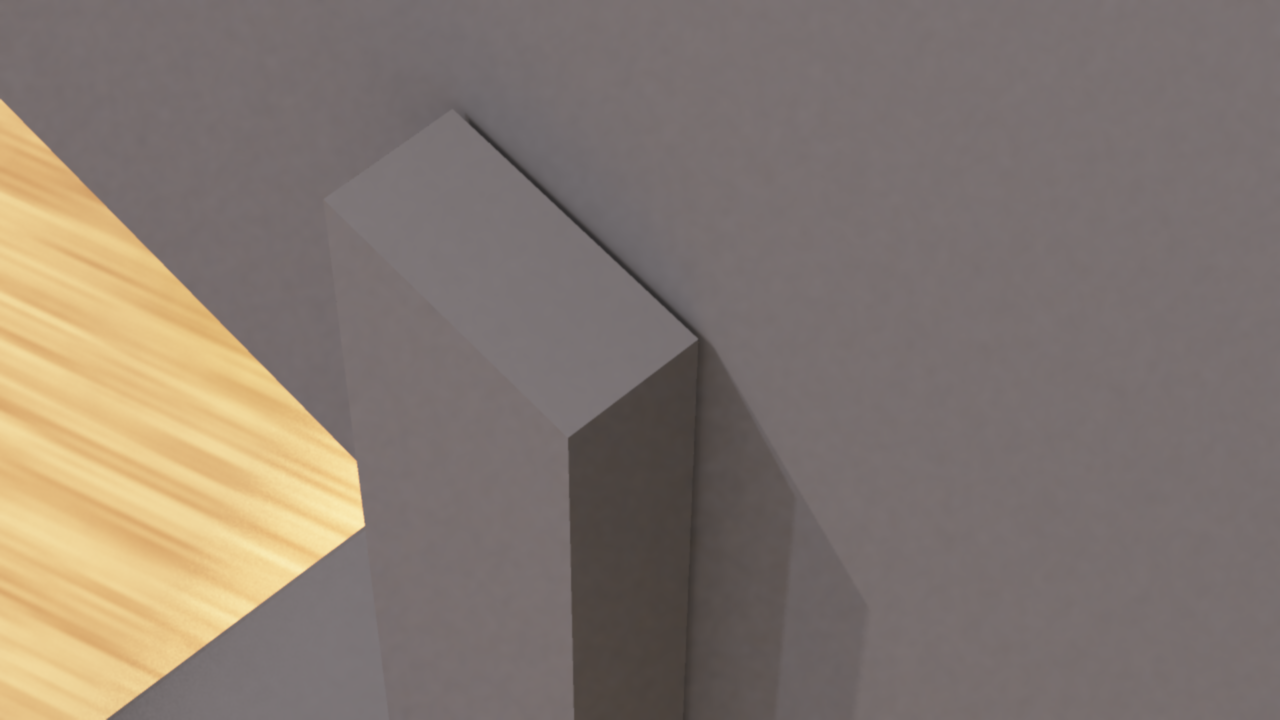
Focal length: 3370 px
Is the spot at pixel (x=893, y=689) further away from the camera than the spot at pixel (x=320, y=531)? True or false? false
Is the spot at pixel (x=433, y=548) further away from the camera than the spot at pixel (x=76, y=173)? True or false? false
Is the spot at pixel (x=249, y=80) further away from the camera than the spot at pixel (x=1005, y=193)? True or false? true
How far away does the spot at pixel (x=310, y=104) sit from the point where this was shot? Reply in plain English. Looks like 56.0 centimetres.
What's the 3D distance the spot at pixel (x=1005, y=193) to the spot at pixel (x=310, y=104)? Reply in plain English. That's roughly 19.4 centimetres.
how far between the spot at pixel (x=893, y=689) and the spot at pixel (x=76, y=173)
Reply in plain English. Somewhere around 25.4 centimetres.
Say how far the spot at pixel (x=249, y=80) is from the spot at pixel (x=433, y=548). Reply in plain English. Estimated: 8.7 centimetres.
